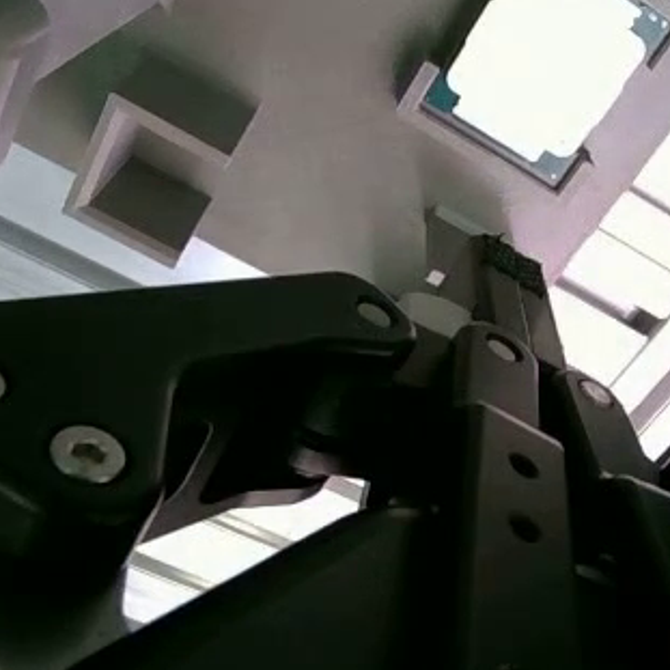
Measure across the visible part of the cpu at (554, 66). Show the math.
True span: about 4.4 cm
Opposite edges: (478, 15), (610, 104)
Apparent span = sqrt((610 - 478)^2 + (104 - 15)^2) = 159 px
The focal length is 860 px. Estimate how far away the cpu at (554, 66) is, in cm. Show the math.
Depth = focal length * true span / apparent span = 860 * 4.4 / 159 = 23.8 cm
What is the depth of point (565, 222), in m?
0.270
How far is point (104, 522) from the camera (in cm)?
7.1
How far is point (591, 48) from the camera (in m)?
0.229
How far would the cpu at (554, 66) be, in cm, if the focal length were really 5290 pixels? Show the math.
Depth = focal length * true span / apparent span = 5290 * 4.4 / 159 = 146.4 cm
